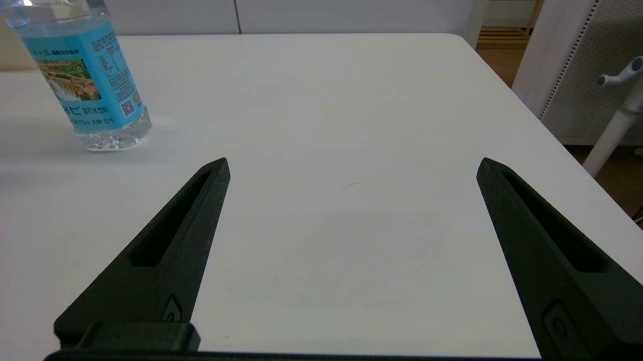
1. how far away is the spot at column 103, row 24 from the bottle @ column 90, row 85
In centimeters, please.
5.6 centimetres
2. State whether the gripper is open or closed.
Open
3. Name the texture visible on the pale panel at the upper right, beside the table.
Small perforated dots
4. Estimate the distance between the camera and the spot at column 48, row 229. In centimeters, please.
28.6 centimetres
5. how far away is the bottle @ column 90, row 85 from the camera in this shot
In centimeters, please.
29.4 centimetres
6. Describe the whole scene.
Two black gripper fingers reach over a mostly empty white tabletop. A clear plastic bottle with a blue label stands on the left side of the table. Beyond the table are pale panels, a bit of wooden floor and a white metal post on the right.
